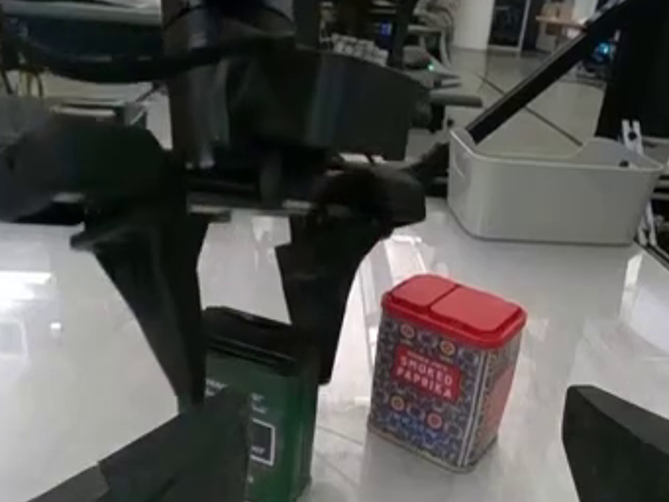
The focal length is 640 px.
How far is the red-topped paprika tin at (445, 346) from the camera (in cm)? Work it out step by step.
True size: about 9.1 cm
Opposite edges: (416, 450), (463, 284)
Size in pixels = sqrt((463 - 416)^2 + (450 - 284)^2) = 173 px
Distance from the camera = focal length * true size / size in pixels = 640 * 9.1 / 173 = 33.7 cm
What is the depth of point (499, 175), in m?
0.61
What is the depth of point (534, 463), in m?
0.34
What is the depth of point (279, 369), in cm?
25.7
